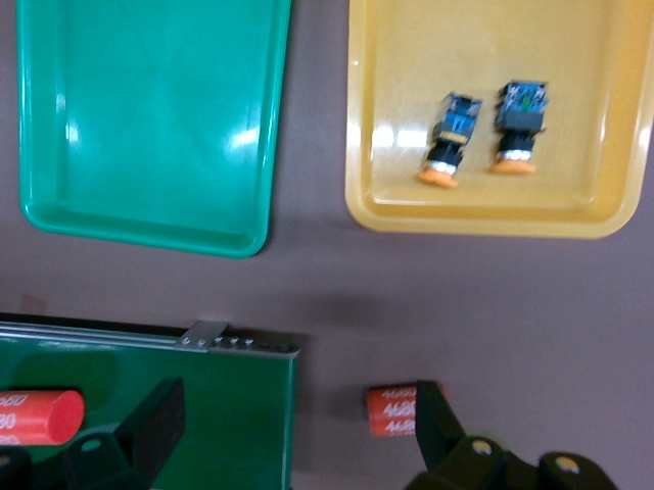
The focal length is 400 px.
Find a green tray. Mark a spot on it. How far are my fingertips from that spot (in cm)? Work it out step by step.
Where the fingertips would meet: pixel (303, 390), depth ≈ 16.4 cm
Green tray: pixel (153, 123), depth ≈ 39.5 cm
Forward = object depth - fingertip depth = 39.5 - 16.4 = 23.1 cm
Right of the fingertips ≈ -16.6 cm
Down from the fingertips ≈ -18.4 cm
Straight-line distance = √(forward² + right² + down²) = √(23.1² + (-16.6)² + (-18.4)²) = 33.9 cm
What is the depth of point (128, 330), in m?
0.435
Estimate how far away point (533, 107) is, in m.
0.342
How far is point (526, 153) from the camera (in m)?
0.350
